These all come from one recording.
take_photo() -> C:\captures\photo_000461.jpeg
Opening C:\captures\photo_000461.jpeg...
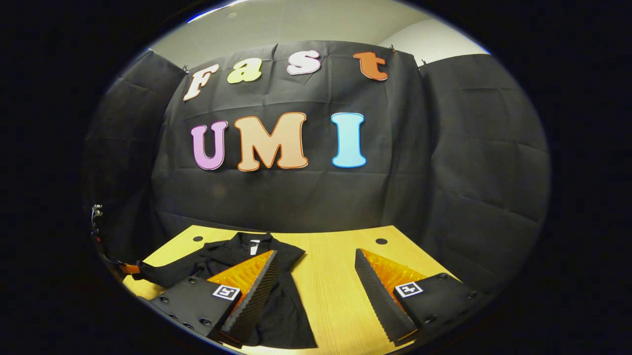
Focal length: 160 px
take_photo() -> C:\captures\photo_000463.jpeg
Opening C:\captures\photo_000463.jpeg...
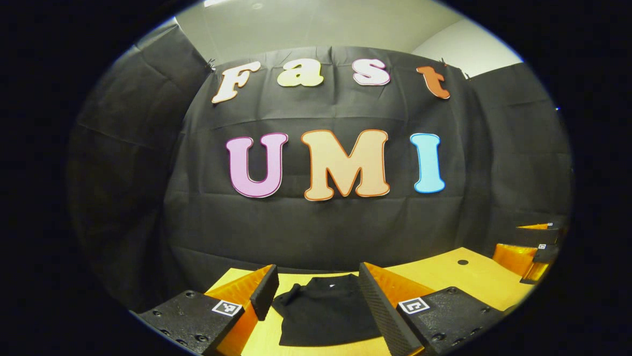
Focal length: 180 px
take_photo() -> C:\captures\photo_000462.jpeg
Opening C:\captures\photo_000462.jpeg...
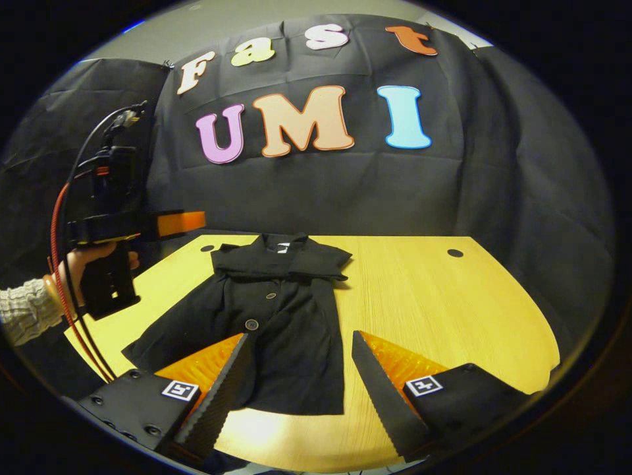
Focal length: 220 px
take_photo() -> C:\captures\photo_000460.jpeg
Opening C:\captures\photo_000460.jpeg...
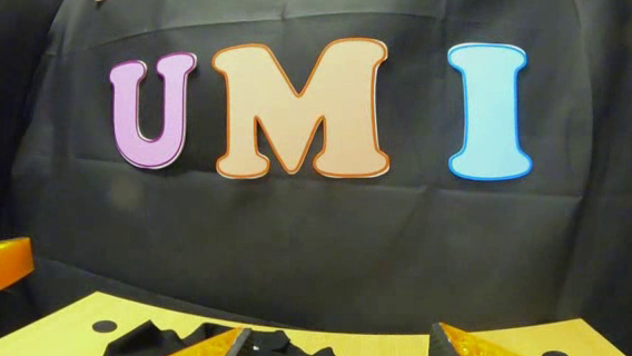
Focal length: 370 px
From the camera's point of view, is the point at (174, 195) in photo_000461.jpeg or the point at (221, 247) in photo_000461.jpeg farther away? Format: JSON {"estimate": "point at (174, 195) in photo_000461.jpeg"}
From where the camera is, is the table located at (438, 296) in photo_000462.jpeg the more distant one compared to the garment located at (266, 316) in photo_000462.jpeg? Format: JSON {"estimate": true}
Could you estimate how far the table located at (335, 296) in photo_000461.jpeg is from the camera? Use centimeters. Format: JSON {"estimate_cm": 33.2}
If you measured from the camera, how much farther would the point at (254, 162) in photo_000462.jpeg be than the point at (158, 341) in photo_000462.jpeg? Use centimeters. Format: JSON {"estimate_cm": 55.3}
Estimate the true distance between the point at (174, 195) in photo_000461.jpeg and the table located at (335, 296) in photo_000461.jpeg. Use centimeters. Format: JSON {"estimate_cm": 107.6}
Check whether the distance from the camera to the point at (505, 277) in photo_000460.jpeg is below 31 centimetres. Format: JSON {"estimate": false}
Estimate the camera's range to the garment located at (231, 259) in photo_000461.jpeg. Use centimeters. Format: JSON {"estimate_cm": 45.0}
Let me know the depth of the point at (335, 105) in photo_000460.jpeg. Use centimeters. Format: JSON {"estimate_cm": 66.4}
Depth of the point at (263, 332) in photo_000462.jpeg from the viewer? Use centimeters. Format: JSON {"estimate_cm": 27.9}
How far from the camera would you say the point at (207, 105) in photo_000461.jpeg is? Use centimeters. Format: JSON {"estimate_cm": 66.4}
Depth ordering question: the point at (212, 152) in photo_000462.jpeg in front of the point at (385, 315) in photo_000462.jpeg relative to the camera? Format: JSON {"estimate": false}
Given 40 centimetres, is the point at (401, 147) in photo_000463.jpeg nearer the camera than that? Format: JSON {"estimate": false}
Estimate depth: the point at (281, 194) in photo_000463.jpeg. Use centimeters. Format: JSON {"estimate_cm": 63.4}
